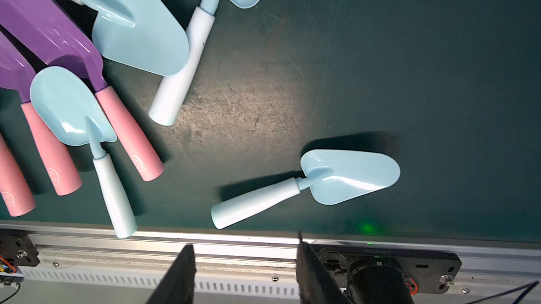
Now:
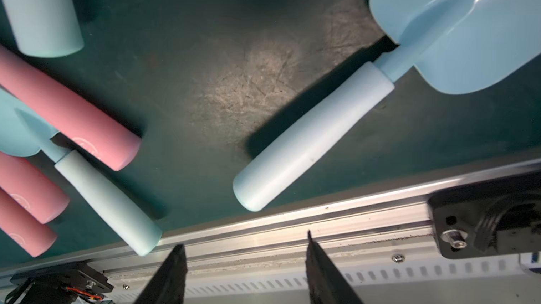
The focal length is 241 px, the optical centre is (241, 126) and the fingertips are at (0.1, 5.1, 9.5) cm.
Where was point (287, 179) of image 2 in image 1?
[240, 216]
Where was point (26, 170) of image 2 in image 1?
[65, 154]
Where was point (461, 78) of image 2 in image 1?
[325, 198]
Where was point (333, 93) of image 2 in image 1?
[275, 184]
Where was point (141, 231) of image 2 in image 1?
[127, 221]
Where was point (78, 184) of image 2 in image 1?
[103, 177]
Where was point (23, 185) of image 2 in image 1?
[59, 164]
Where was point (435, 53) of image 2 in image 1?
[318, 185]
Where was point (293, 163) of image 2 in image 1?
[246, 209]
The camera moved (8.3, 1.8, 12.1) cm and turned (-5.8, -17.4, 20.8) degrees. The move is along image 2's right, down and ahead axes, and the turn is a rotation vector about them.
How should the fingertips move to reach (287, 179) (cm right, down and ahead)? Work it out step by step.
Match in image 1: (240, 216)
Lens distortion: small
Corrected for the turn = (240, 216) rotated by (5.8, 17.4, -20.8) degrees = (342, 175)
Shift in x = 342 - 287 = 55 px
Pixels from centre = 342 - 241 = 101 px
Depth = (focal length * move right - pixels from centre * move ahead) / shift = (241 * 8.3 - 101 * 12.1) / 55 = (2000.3 - 1222.1) / 55 = 778.2 / 55 = 14.1 cm
Right of the camera ≈ 2.7 cm
Down from the camera ≈ 2.9 cm
From the fingertips = (right, down, depth) - fingertips = (2.7, 2.9, 14.1) - (0.1, 5.1, 9.5) = (2.6, -2.2, 4.6) cm
Would closing now pinch that exact spot? no
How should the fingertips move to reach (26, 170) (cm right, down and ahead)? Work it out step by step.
Match in image 1: (65, 154)
Lens distortion: small
Corrected for the turn = (65, 154) rotated by (5.8, 17.4, -20.8) degrees = (173, 167)
Shift in x = 173 - 26 = 147 px
Pixels from centre = 173 - 241 = -68 px
Depth = (focal length * move right - pixels from centre * move ahead) / shift = (241 * 8.3 - (-68) * 12.1) / 147 = (2000.3 - (-822.8)) / 147 = 2823.1 / 147 = 19.2 cm
Right of the camera ≈ -17.2 cm
Down from the camera ≈ 3.3 cm
From the fingertips = (right, down, depth) - fingertips = (-17.2, 3.3, 19.2) - (0.1, 5.1, 9.5) = (-17.3, -1.8, 9.7) cm
Would closing now pinch that exact spot? no
